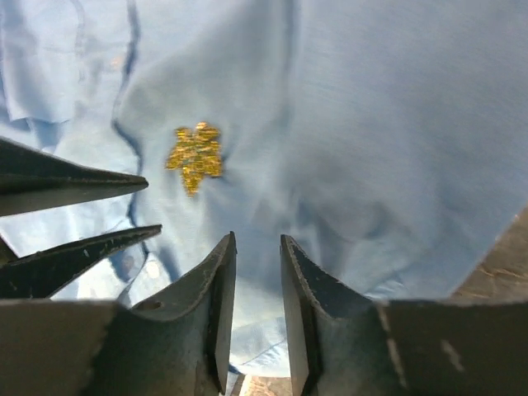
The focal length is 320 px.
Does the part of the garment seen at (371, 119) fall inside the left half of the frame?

no

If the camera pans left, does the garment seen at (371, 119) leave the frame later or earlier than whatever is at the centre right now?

earlier

